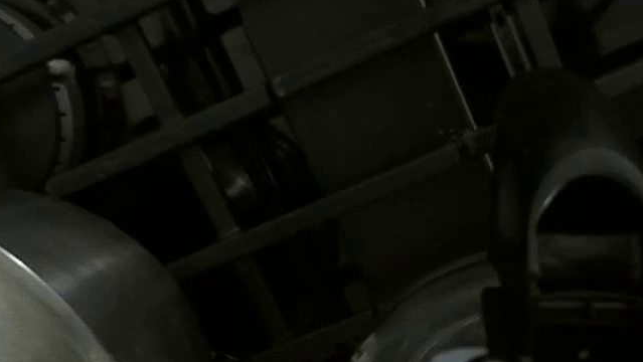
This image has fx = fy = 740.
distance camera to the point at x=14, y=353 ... 9 inches
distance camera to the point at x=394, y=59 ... 13 inches
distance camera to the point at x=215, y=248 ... 12 inches
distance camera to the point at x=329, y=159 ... 13 inches
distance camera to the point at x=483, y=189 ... 13 inches
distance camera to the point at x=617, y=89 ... 11 inches
